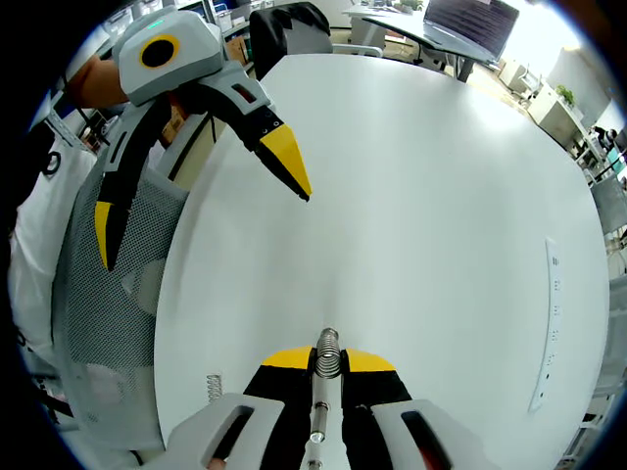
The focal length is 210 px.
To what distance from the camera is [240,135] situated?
0.112 metres

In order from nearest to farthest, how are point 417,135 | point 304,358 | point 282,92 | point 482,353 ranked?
point 304,358 < point 482,353 < point 417,135 < point 282,92

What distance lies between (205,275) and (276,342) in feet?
0.362

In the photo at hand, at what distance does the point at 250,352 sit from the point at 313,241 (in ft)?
0.437

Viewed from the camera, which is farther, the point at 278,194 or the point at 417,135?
the point at 417,135

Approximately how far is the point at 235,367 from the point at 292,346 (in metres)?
0.070

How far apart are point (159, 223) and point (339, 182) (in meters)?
0.255

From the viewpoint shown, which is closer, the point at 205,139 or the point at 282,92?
the point at 282,92

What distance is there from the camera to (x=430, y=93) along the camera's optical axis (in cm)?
28.9

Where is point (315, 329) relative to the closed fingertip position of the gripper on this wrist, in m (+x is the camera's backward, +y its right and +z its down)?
(-0.064, -0.012, 0.015)

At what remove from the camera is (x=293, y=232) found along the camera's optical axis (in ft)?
0.712

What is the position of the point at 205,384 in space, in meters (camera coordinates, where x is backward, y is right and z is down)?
(-0.173, -0.137, 0.156)

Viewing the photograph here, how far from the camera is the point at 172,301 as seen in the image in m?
0.201

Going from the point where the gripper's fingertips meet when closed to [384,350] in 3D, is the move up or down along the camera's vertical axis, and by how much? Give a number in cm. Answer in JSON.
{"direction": "down", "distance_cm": 3.6}

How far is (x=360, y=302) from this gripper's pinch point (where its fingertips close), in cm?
7.6

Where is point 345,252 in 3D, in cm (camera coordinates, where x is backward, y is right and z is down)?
(-20.9, 2.2, 0.3)

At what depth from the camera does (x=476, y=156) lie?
241 millimetres

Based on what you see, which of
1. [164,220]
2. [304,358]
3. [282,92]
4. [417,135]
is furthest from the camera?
[282,92]

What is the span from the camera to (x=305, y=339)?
0.187 metres

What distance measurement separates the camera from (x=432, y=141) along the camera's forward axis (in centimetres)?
24.8

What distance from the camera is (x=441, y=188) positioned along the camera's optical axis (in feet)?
0.739

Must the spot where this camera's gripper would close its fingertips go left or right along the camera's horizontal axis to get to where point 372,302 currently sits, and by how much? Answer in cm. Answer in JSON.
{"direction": "right", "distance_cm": 4.4}

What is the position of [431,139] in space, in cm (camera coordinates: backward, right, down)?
(-24.9, 16.1, -16.5)

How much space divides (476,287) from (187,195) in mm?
402

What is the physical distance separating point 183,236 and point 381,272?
0.797 feet

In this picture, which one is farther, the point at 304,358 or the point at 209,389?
the point at 209,389

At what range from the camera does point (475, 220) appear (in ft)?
0.694
